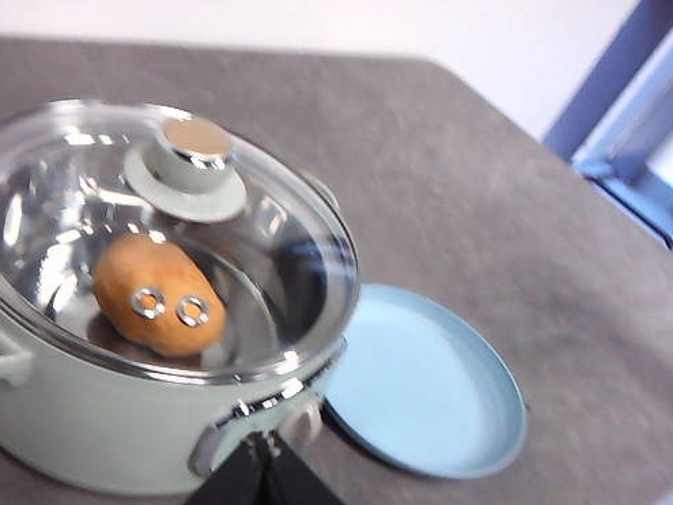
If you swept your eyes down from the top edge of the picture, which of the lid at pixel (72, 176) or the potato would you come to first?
The lid.
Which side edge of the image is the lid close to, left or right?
Left.
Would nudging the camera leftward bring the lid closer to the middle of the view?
Yes.
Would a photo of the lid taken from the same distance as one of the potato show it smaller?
No.
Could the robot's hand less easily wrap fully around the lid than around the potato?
Yes.
